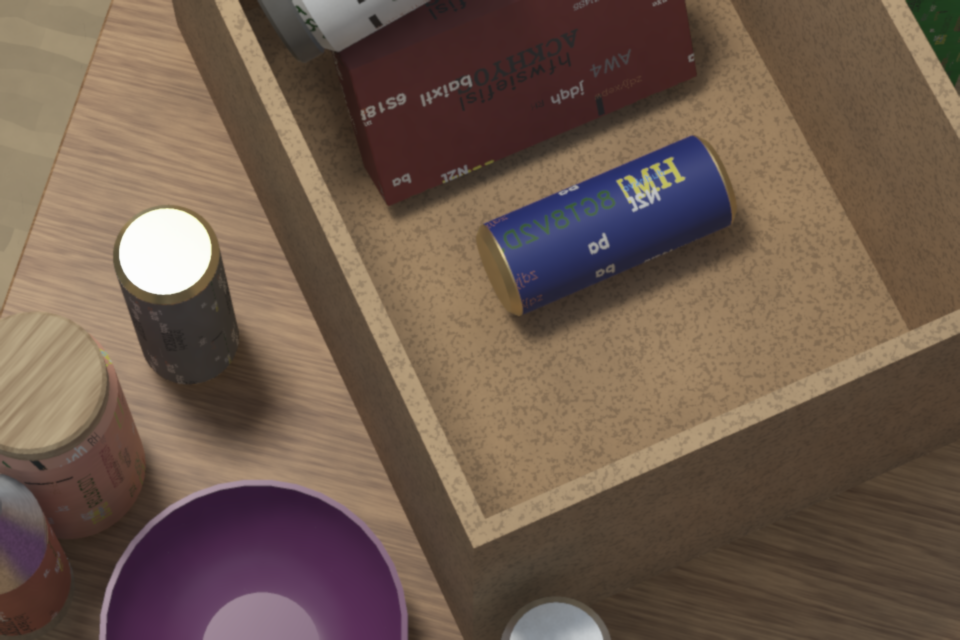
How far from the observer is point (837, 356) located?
1.49 m

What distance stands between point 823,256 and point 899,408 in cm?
17.9

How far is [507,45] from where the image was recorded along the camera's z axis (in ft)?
4.78

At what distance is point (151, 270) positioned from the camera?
1361 millimetres

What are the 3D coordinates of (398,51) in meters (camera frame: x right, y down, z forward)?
(-0.042, -0.139, 1.430)

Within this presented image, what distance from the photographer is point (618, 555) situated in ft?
4.48

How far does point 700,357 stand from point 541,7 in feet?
0.68

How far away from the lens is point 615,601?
4.736ft

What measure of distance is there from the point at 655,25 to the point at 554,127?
0.258ft

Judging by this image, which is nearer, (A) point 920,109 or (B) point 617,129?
(A) point 920,109

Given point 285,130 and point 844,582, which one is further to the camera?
point 844,582

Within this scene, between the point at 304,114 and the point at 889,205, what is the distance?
13.01 inches

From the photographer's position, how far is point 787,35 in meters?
1.48

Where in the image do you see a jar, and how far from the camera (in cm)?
(66, 424), 131.7 cm

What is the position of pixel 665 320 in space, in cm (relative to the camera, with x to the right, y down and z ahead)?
(10.0, 0.0, 149.3)

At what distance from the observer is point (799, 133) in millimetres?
1531

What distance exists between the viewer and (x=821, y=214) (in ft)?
4.97

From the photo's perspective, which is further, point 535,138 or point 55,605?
point 535,138
